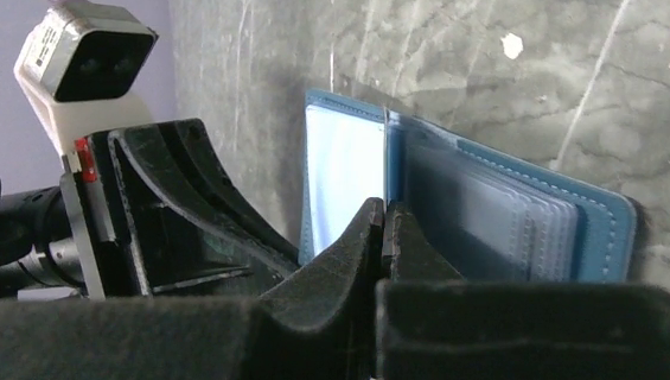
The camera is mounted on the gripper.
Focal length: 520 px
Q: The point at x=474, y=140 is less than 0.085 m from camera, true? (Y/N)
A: N
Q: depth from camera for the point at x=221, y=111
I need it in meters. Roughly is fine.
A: Depth: 0.46 m.
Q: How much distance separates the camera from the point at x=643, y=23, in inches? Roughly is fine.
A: I'd say 4 in.
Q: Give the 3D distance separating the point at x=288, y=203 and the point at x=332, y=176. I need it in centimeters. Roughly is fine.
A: Roughly 11 cm in a straight line.
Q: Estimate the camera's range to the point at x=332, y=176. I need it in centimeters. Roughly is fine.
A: It's roughly 21 cm from the lens.
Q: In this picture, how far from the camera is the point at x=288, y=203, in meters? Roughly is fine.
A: The camera is 0.32 m from the point at x=288, y=203.
